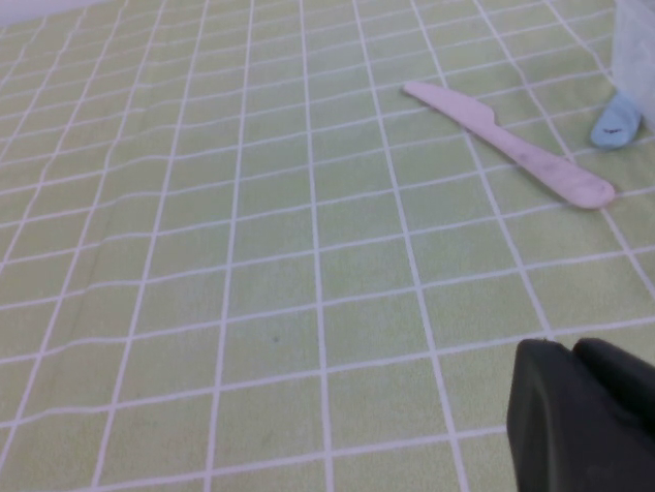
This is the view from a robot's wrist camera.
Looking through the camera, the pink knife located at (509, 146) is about 38.5 centimeters away.
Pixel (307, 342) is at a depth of 31.1 centimeters.
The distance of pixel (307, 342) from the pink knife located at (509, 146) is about 17.9 centimeters.
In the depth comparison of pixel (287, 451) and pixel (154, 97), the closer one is pixel (287, 451).
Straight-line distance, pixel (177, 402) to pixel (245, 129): 24.0 centimeters.
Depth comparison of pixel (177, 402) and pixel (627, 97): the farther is pixel (627, 97).
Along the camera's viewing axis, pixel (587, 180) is 34.6 centimeters out.
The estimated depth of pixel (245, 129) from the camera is 47.7 centimeters.
